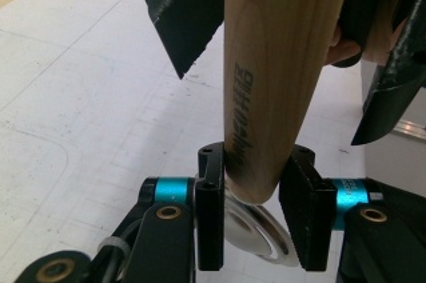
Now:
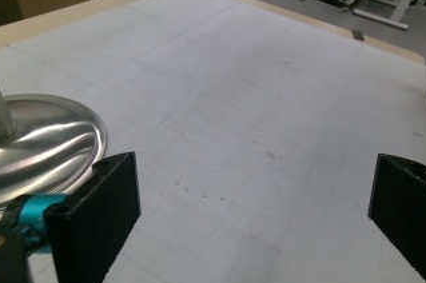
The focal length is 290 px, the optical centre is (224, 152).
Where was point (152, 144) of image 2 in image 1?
[17, 263]
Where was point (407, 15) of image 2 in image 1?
out of view
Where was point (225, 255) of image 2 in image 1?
out of view
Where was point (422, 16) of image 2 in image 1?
out of view
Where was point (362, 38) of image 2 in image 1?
hidden
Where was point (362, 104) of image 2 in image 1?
hidden
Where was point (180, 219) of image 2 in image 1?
out of view
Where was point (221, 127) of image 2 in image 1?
[108, 207]
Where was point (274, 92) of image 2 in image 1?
[177, 130]
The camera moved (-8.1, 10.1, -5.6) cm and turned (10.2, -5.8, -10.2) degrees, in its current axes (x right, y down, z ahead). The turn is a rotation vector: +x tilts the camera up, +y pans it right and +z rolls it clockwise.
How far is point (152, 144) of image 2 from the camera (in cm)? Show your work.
Same point in image 1: (17, 263)
Lens distortion: small
Without the rotation = (17, 263) rotated by (-10.2, 5.8, 10.2) degrees = (25, 279)
Parallax in y = 279 - 144 = 135 px
Pixels from centre = 279 - 152 = 127 px
Depth = (focal length * move down - pixels from centre * move ahead) / parallax = (290 * 10.1 - 127 * (-5.6)) / 135 = (2929 - (-711.2)) / 135 = 3640.2 / 135 = 27.0 cm
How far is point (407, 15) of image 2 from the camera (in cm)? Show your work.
Same point in image 1: out of view, so can't triangulate
Estimated depth ≈ 302.0 cm
